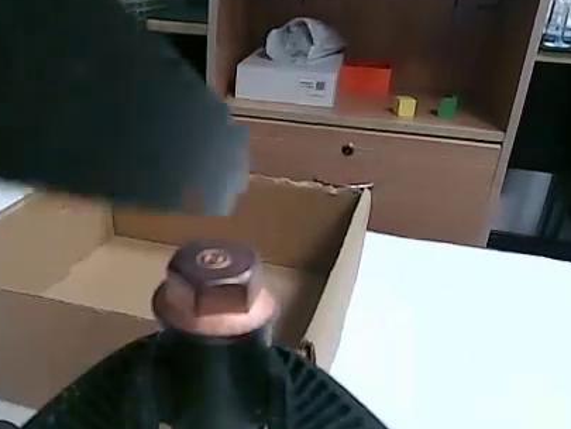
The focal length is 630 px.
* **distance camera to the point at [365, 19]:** 131.5 centimeters
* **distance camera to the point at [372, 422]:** 10.3 centimeters
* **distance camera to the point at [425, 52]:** 131.3 centimeters
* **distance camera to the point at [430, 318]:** 33.6 centimeters
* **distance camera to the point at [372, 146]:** 112.4 centimeters
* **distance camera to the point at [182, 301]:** 11.2 centimeters
